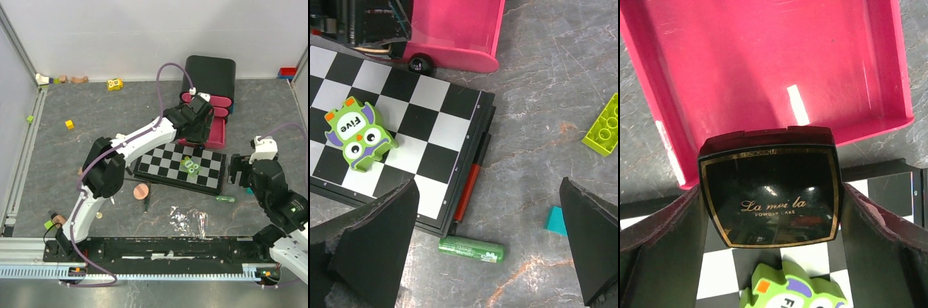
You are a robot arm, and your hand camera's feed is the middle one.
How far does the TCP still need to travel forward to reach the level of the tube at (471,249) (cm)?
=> I'd say 2.2 cm.
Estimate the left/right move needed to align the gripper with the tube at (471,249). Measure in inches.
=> From here, 0.7 in left.
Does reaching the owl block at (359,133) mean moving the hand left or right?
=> Going by the photo, left.
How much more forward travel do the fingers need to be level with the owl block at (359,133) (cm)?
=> Close to 11.0 cm.
